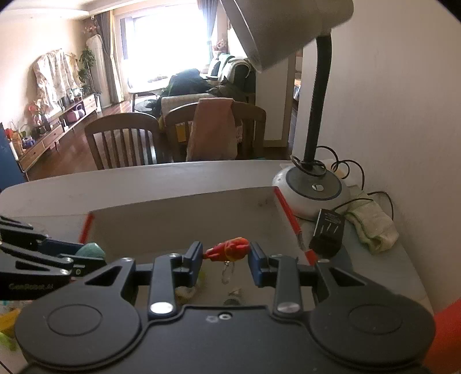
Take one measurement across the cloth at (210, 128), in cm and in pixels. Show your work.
Physical size: about 19.9 cm
Endpoints: (191, 129), (235, 128)
Size in the image = sqrt((235 - 191)^2 + (129 - 128)^2) = 44 px
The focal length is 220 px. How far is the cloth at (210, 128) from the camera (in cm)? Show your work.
Depth = focal length * physical size / size in the image = 220 * 19.9 / 44 = 99.5 cm
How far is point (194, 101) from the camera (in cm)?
166.8
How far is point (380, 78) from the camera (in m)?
0.372
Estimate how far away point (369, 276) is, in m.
0.284
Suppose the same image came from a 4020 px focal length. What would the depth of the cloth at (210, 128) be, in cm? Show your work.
Depth = focal length * physical size / size in the image = 4020 * 19.9 / 44 = 1818.1 cm
